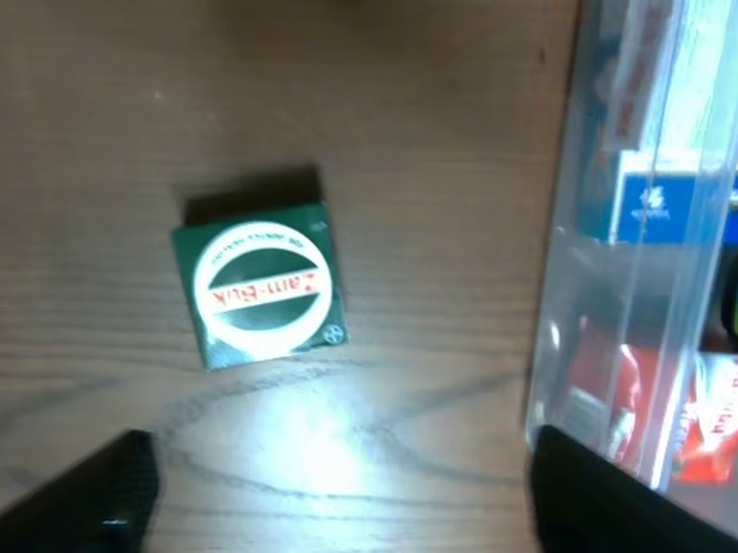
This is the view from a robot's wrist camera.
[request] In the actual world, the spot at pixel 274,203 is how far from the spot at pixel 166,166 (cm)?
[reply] Around 4.9 cm.
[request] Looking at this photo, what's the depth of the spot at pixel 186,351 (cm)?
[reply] Roughly 23.0 cm from the viewpoint.
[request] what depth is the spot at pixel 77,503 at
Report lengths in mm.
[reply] The camera is 66 mm from the spot at pixel 77,503.
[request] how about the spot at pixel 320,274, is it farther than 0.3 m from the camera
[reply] nope
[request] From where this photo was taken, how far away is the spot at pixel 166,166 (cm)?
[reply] Looks like 20.8 cm.
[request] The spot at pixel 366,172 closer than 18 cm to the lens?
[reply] nope
